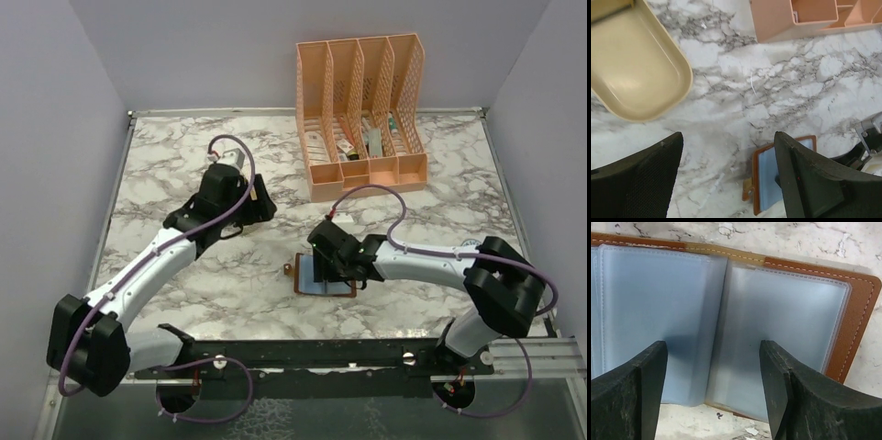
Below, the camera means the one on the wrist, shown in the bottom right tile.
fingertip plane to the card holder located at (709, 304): 0.9 cm
